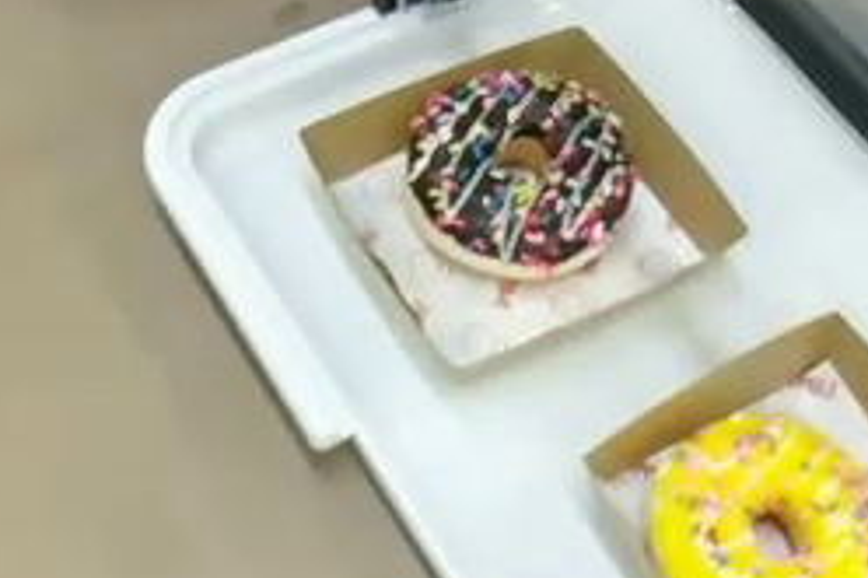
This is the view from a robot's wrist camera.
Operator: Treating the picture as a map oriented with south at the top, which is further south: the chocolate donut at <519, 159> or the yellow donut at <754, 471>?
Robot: the chocolate donut
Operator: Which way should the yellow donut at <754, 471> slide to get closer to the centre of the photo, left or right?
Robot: left
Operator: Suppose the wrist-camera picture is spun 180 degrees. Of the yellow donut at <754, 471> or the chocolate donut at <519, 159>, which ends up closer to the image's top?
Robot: the yellow donut
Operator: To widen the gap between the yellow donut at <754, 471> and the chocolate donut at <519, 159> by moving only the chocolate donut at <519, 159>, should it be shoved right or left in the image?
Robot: left
